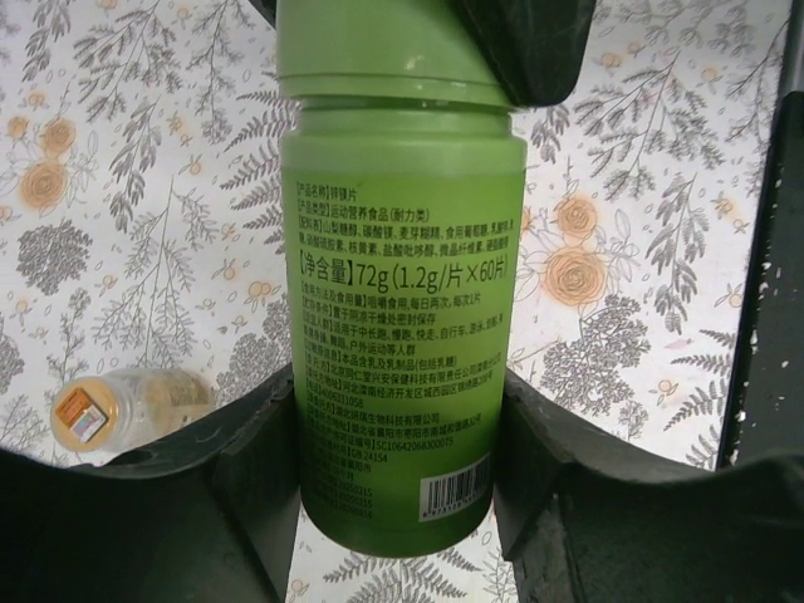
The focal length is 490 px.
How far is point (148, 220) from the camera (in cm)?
37.1
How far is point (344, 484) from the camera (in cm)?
10.2
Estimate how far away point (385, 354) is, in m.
0.089
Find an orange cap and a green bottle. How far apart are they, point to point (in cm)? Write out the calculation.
Orange cap: pixel (83, 416), depth ≈ 25.3 cm
Green bottle: pixel (402, 314), depth ≈ 8.6 cm
Offset across the image ≈ 17.6 cm
Depth offset = 25.3 − 8.6 = 16.7 cm
Distance = √(offset across the image² + depth offset²) = √(17.6² + 16.7²) = 24.3 cm
